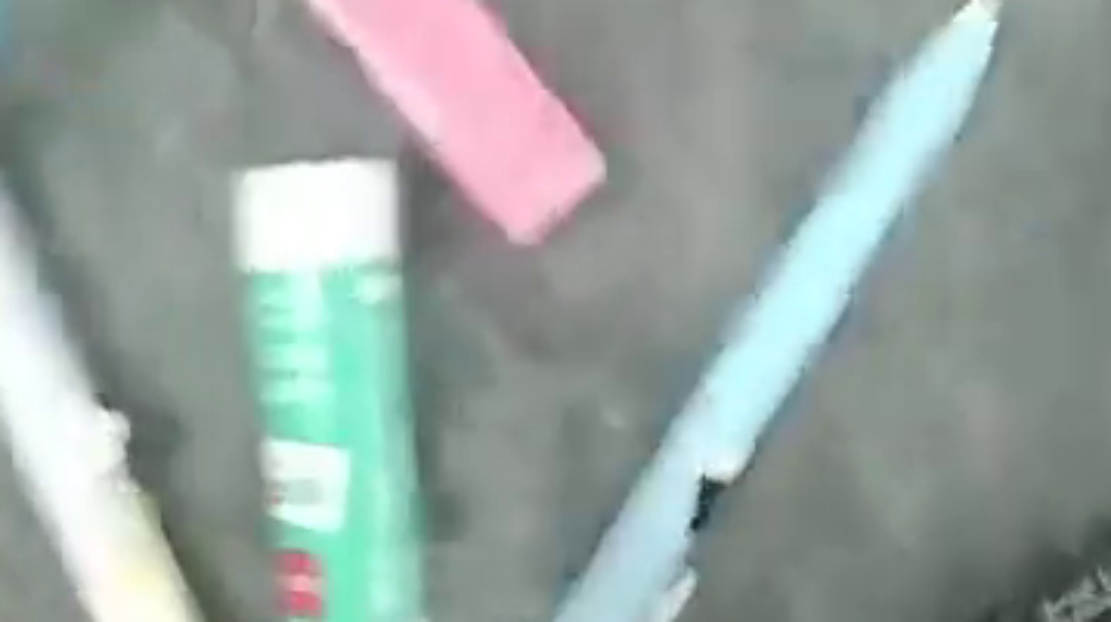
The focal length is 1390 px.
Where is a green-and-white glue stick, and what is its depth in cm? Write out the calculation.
Location: (335, 462)
Edge pixels: (263, 483), (417, 471)
Size in the image = sqrt((417 - 263)**2 + (483 - 471)**2) = 154 px
True size ~ 2.1 cm
Distance from the camera = focal length * true size / size in the image = 1390 * 2.1 / 154 = 19.0 cm
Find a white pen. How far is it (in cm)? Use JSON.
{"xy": [54, 413], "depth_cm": 18.7}
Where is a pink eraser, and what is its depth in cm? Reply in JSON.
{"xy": [406, 17], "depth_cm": 18.2}
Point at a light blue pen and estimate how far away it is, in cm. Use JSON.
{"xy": [719, 462], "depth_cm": 19.8}
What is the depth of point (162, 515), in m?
0.195
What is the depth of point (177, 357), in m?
0.192
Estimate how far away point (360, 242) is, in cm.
18.0
